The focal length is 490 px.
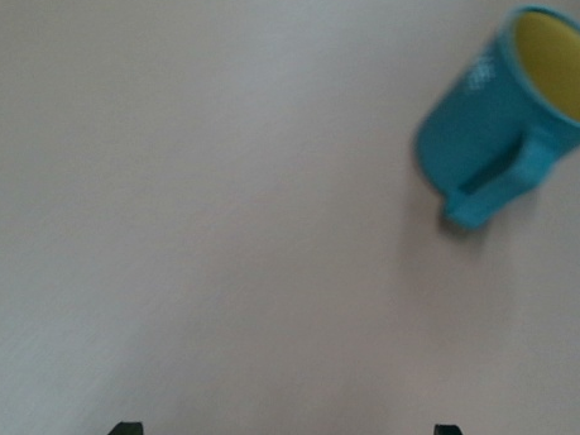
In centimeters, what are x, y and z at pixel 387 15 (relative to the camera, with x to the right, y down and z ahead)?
(7.4, -15.3, 37.6)

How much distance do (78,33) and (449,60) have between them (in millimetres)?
258

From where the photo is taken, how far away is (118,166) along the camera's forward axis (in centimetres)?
25.4

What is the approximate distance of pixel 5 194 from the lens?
9.09 inches

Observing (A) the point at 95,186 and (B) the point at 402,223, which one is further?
(B) the point at 402,223

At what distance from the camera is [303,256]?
0.864 feet

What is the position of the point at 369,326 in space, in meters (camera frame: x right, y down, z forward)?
(0.042, 0.058, 0.256)

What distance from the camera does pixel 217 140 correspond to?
279 millimetres

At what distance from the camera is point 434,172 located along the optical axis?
0.303m

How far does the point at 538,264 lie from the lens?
0.314 metres

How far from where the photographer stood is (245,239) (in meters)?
0.257

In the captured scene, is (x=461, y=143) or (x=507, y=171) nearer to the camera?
(x=507, y=171)

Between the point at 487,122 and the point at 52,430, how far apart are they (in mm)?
249

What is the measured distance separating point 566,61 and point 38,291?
0.301 m

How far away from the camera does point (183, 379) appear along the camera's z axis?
0.217m

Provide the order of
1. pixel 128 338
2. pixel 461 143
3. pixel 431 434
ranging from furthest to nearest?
1. pixel 461 143
2. pixel 431 434
3. pixel 128 338

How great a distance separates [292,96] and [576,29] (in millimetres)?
167

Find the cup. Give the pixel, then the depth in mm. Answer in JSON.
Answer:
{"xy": [521, 111], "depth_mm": 239}
